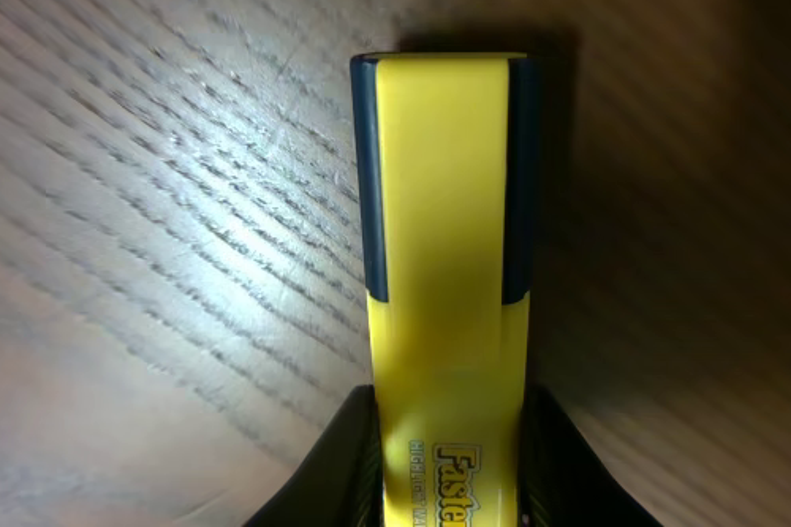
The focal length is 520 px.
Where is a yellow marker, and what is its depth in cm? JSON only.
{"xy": [445, 105], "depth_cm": 6.1}
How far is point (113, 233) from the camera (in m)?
0.09
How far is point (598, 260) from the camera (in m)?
0.09
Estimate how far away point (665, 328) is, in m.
0.09
